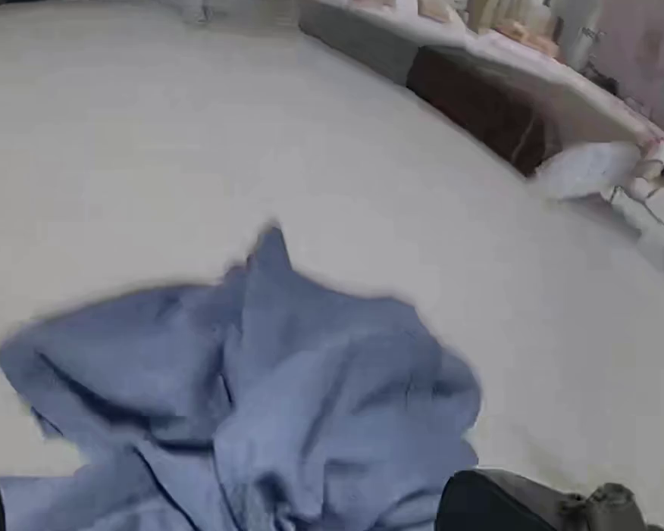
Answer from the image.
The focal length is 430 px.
Find the distance between the point at (368, 89) and the point at (125, 82). Use inches. Format: JSON
Answer:
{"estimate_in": 16.2}
which of the point at (368, 89) and the point at (125, 82) does the camera see from farther away
Format: JSON
Answer:
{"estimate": "point at (368, 89)"}
Could you estimate how far the point at (10, 149) is from the camera? Use inches. Format: JSON
Answer:
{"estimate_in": 11.8}
Distance of the point at (514, 70) from the lens? Use inches. Format: JSON
Answer:
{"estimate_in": 74.0}
what depth is the point at (377, 400) at
Use inches. Format: JSON
Answer:
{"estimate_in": 8.7}
